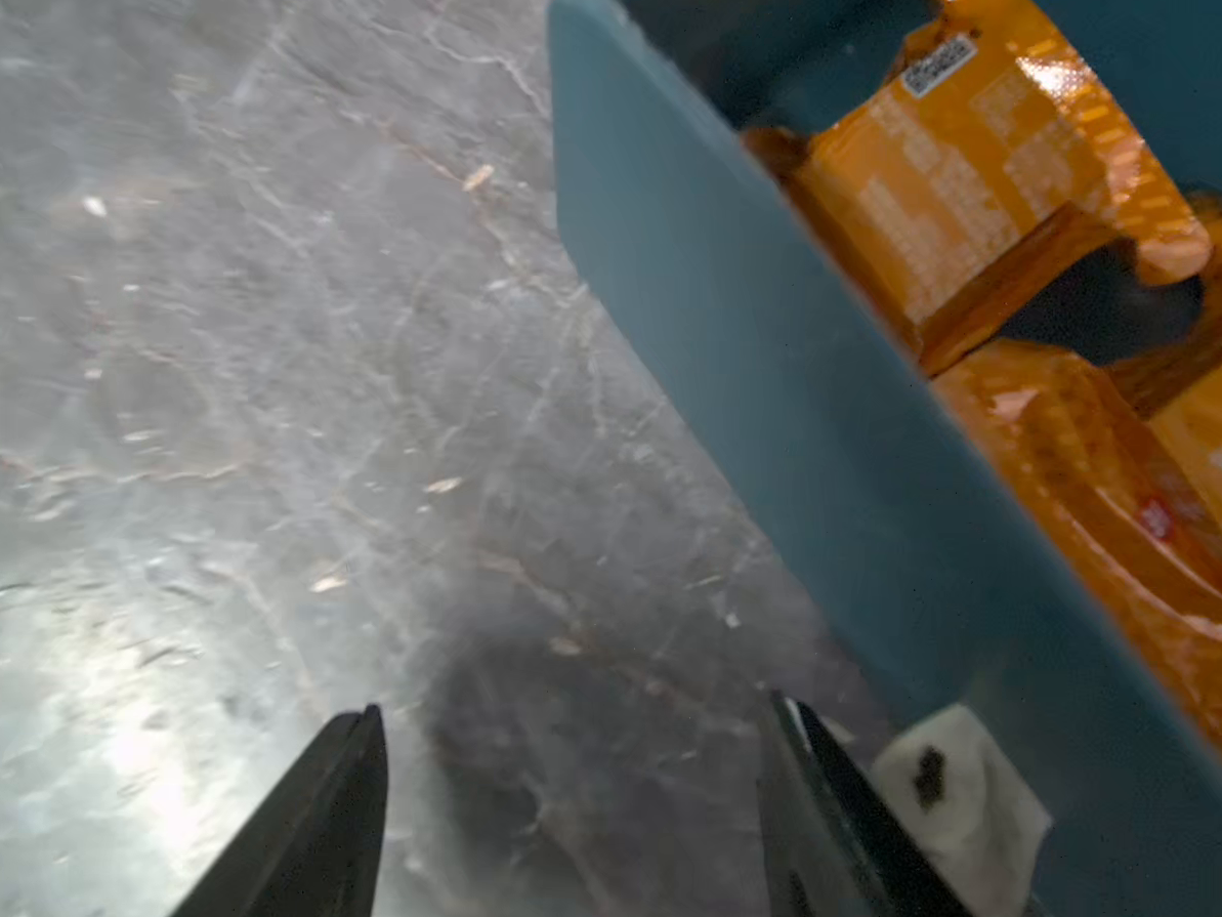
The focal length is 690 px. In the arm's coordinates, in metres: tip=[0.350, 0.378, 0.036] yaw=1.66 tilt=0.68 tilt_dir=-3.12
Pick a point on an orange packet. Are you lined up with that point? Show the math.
Orange packet: at (988, 170)
Going straight down, the gripper lands at: (558, 731)
Offset right in the image ≈ 0.066 m
Offset up in the image ≈ 0.083 m
Image right, in the arm's axes = (cos(yaw), sin(yaw)) = (cos(1.66), sin(1.66)) = (-0.089, 0.996)
Image up, in the arm's axes = (-sin(yaw), cos(yaw)) = (-0.996, -0.089)
Move = offset right × image right + offset up × image up = 0.066 × (-0.089, 0.996) + 0.083 × (-0.996, -0.089) = (-0.089, 0.058) m
Goal = tip + move = (0.350, 0.378) + (-0.089, 0.058) = (0.261, 0.436) m
Distance to move = √((-0.089)² + 0.058²) = 0.106 m
Lined up (within 0.02 m)? 0.106 ≥ 0.02, so no
